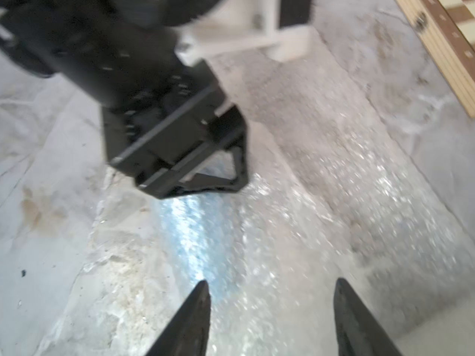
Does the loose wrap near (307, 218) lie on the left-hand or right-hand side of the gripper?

right

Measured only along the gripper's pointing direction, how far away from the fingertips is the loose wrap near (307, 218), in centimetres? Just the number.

11.6

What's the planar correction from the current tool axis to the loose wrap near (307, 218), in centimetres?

right 3.0 / down 6.6

